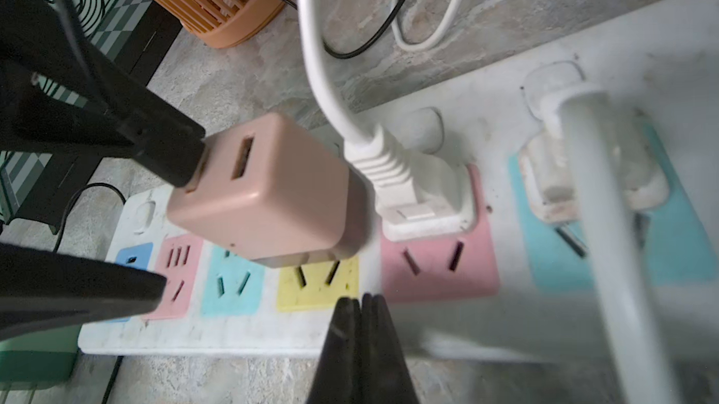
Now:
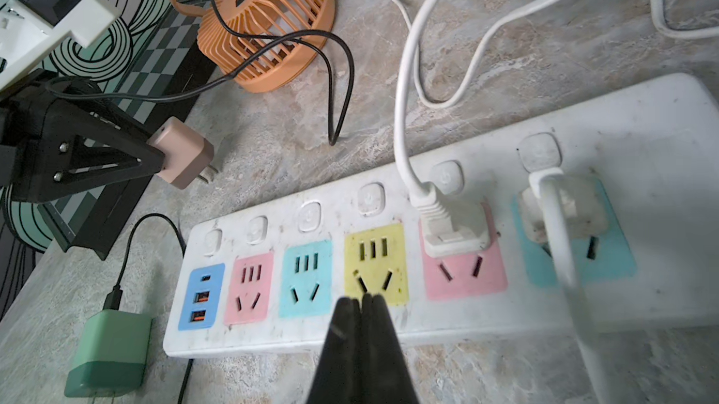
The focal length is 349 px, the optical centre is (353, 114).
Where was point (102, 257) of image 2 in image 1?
[54, 231]
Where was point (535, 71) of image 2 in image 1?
out of view
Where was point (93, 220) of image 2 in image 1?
[39, 190]
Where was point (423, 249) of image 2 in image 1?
[381, 229]
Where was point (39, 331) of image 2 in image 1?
out of view
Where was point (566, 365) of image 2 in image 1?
[573, 398]
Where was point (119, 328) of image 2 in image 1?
hidden
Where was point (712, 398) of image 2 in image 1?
out of view
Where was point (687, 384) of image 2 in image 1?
out of view
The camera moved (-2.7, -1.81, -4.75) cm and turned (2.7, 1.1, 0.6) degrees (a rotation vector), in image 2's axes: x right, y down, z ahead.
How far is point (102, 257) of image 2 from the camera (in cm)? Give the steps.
Match in image 1: (54, 231)
Lens distortion: small, but non-square pixels can throw off triangulation
Depth ≈ 37.9 cm
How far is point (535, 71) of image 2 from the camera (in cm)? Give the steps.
Match in image 1: out of view, so can't triangulate
Depth ≈ 20.6 cm
